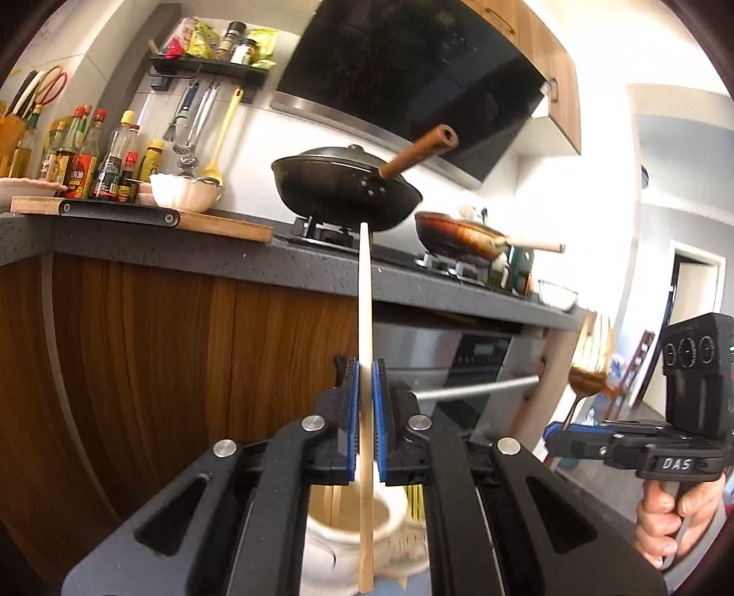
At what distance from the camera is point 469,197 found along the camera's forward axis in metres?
1.15

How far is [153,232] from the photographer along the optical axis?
0.23 m

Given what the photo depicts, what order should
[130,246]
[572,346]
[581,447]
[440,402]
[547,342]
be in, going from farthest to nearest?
[572,346] > [547,342] > [440,402] > [130,246] > [581,447]

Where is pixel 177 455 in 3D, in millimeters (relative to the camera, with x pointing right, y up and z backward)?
(-294, -245, -325)

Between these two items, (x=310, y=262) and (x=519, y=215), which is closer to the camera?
(x=310, y=262)

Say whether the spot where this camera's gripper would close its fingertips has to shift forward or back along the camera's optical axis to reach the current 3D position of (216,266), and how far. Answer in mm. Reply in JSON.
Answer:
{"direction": "forward", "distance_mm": 144}

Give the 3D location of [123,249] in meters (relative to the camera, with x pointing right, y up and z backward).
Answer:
(-0.260, 0.056, -0.219)

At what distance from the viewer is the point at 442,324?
0.51 metres

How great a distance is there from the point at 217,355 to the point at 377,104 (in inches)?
33.59

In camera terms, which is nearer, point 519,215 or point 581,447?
point 581,447

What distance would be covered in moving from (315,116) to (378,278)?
0.70 m

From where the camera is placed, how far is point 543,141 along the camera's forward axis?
97.5cm

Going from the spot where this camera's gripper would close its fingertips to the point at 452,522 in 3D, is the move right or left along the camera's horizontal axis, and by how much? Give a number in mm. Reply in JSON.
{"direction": "right", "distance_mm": 19}

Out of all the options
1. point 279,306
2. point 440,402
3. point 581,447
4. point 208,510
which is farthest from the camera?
point 440,402

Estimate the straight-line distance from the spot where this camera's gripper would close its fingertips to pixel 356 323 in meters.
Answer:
0.27

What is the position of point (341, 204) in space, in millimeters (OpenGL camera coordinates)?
(-42, 188, -528)

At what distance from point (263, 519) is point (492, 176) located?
1.47 m

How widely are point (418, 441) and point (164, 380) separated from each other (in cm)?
36.5

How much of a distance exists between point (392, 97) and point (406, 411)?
3.126 ft

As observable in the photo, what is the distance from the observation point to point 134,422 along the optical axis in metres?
0.28

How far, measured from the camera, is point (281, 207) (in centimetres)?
83.5

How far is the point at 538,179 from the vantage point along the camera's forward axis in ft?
3.75

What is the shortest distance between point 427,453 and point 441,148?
359 mm

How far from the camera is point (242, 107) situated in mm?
677

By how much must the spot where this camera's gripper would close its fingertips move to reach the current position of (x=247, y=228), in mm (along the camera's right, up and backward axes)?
(-112, 105, -122)

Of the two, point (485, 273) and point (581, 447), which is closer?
point (581, 447)

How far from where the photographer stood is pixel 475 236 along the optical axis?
731 mm
